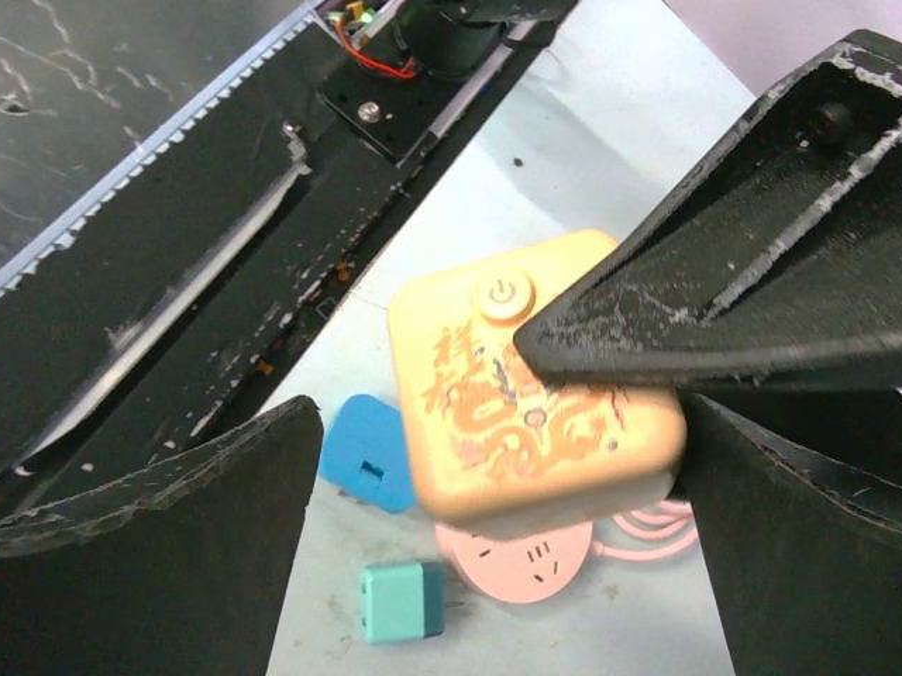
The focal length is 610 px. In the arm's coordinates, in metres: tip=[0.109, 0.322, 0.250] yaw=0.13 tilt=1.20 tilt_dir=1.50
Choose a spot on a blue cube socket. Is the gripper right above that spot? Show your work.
Blue cube socket: pixel (402, 587)
Where the gripper would land: (493, 411)
Offset right in the image ~ 0.045 m (measured parallel to the ground, though from here the point appears left of the landing spot)
Offset up in the image ~ -0.067 m
Image right, in the arm's axes = (cos(yaw), sin(yaw)) = (cos(0.13), sin(0.13)) = (0.992, 0.130)
Image up, in the arm's axes = (-sin(yaw), cos(yaw)) = (-0.130, 0.992)
Move = offset right * image right + offset up * image up = 0.045 * (0.992, 0.130) + (-0.067) * (-0.130, 0.992) = (0.053, -0.061) m
Target = tip + move = (0.109, 0.322) + (0.053, -0.061) = (0.162, 0.261) m
Length of the move = sqrt(0.053**2 + (-0.061)**2) = 0.081 m
Lined up (within 0.02 m)? 0.081 >= 0.02, so no
